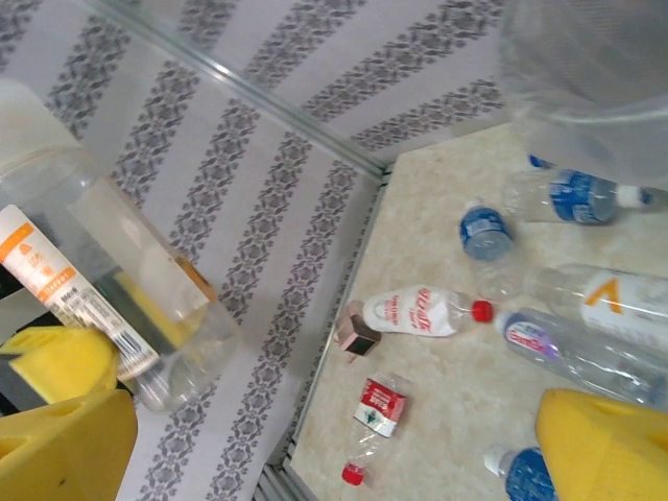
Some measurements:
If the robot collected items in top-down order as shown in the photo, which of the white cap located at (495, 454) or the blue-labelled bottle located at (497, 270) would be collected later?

The white cap

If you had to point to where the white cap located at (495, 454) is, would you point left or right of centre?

Right

